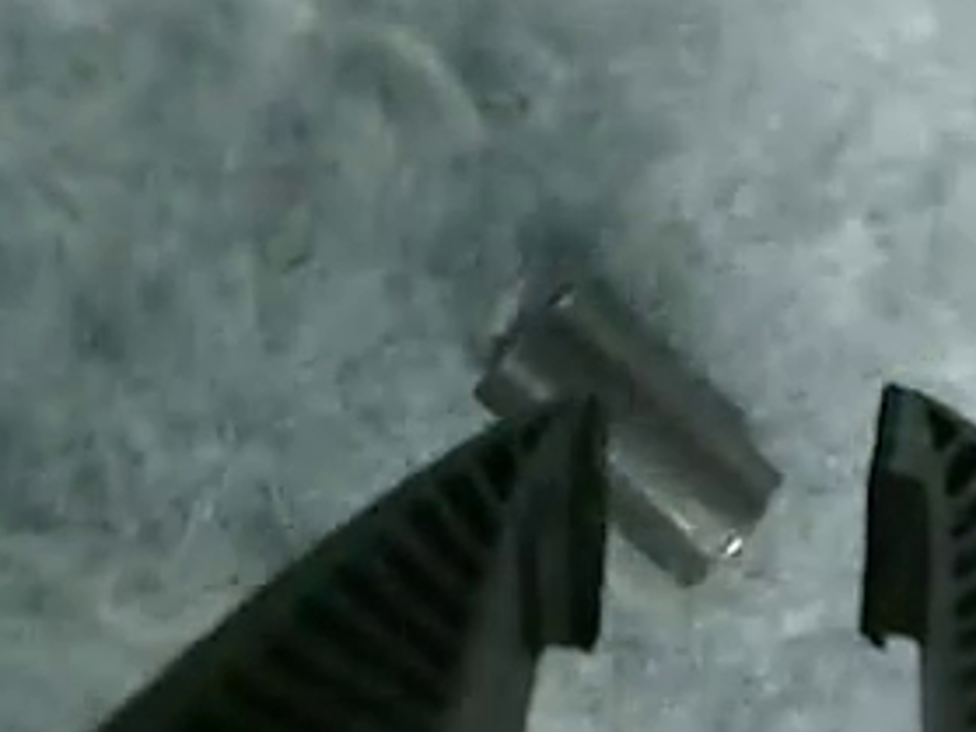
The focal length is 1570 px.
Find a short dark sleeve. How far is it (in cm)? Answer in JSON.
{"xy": [634, 425], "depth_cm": 17.5}
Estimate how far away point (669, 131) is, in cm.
20.2
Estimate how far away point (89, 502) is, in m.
0.17
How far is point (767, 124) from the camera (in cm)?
20.6
